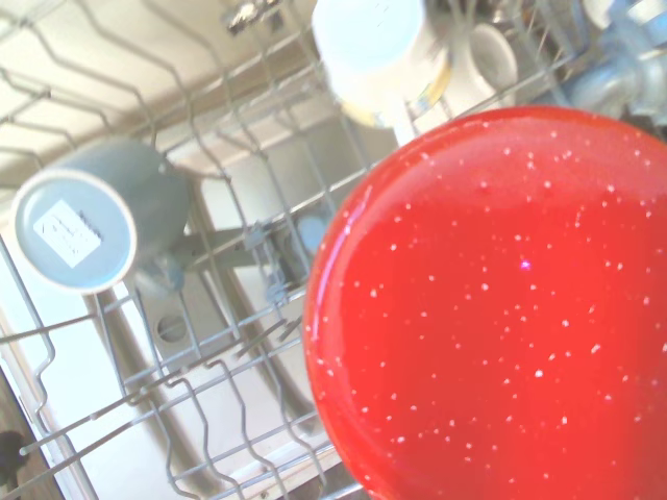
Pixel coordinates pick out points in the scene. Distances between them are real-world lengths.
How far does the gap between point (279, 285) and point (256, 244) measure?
0.04m

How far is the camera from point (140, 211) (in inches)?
15.10

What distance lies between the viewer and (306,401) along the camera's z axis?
0.68 m

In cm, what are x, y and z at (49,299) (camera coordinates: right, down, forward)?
(-29.9, 4.7, 64.3)

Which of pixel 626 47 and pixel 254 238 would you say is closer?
pixel 626 47

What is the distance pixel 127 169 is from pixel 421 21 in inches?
7.84

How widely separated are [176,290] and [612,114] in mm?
309

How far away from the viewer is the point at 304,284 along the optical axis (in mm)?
441

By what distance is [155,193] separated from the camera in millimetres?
409

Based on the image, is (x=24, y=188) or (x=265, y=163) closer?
(x=24, y=188)

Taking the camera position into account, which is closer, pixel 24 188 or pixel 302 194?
pixel 24 188

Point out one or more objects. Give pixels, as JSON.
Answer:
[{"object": "rack wires", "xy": [208, 396]}]

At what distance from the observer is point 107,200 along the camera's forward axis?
1.212 ft

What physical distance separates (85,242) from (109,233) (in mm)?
16

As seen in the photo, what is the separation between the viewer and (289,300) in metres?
0.43

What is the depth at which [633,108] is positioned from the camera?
374mm

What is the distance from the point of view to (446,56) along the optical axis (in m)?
0.39

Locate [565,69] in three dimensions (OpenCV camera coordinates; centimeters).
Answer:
(15.3, -12.7, 43.3)
